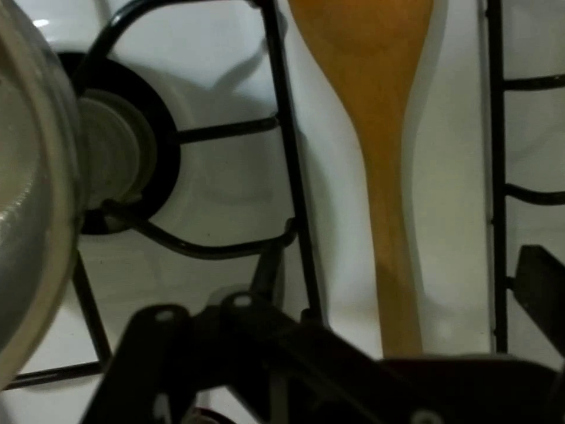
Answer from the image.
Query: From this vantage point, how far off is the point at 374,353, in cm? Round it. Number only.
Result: 26
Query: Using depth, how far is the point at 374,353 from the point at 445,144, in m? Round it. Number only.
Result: 0.13
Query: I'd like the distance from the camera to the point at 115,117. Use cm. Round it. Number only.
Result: 24
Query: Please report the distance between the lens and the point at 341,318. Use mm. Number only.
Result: 255
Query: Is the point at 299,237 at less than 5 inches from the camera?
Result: No.
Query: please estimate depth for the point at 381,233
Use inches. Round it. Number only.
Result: 9
